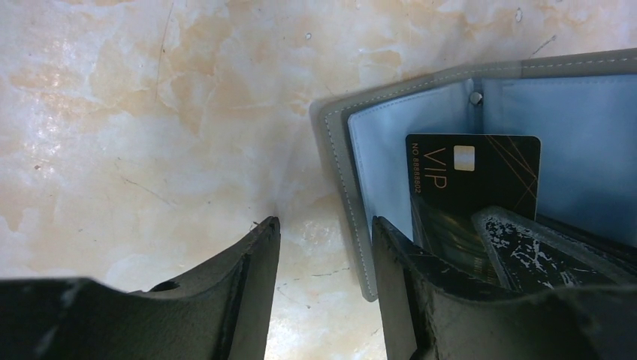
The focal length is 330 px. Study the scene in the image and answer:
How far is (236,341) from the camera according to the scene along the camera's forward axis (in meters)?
0.079

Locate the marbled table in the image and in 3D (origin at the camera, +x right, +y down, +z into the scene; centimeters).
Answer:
(151, 112), at (-6.6, -2.6, 12.4)

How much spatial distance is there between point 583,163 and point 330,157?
9.7cm

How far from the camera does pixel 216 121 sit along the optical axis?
131mm

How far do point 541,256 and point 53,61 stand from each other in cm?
18.8

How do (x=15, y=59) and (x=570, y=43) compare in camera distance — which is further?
(x=570, y=43)

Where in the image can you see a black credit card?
[472,176]

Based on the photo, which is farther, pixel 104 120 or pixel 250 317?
pixel 104 120

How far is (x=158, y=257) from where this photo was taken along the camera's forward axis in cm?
14.3

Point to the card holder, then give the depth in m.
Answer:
[578,142], 0.115 m

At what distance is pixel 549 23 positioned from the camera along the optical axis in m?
0.157

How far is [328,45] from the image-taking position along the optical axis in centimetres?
13.3

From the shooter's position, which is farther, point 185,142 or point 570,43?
point 570,43

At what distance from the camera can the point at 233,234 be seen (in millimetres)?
149

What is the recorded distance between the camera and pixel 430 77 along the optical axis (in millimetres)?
149

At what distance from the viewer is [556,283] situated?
0.116 m

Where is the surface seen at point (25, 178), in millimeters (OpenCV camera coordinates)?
(-112, -1, 120)

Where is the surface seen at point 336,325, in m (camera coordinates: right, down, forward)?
(0.007, 0.082, 0.182)

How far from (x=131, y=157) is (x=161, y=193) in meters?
0.018
